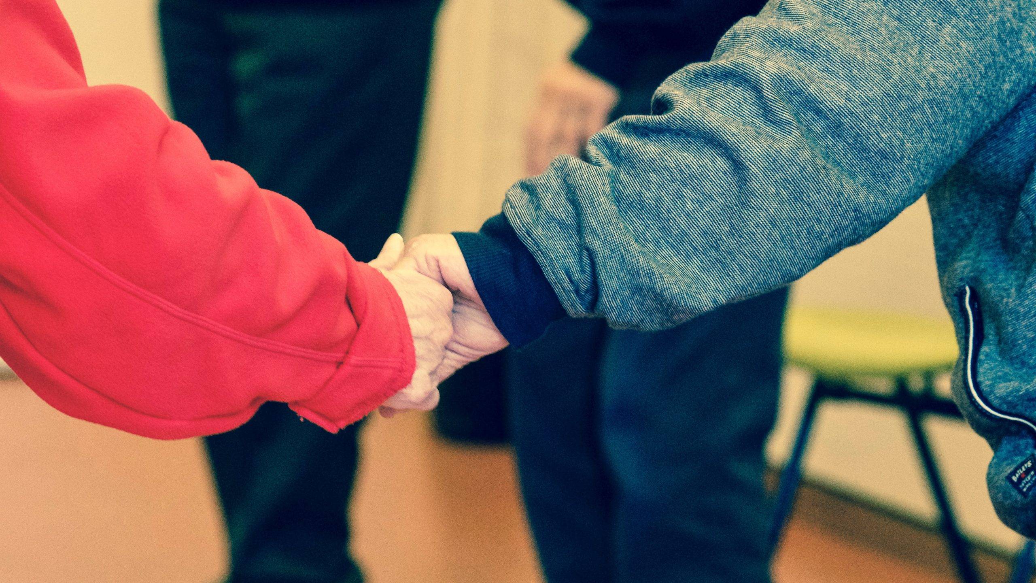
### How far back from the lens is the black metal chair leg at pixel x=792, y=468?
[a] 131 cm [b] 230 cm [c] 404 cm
b

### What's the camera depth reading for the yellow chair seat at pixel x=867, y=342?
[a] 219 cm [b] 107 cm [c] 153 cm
a

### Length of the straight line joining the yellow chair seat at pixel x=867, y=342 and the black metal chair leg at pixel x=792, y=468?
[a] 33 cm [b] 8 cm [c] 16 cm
a

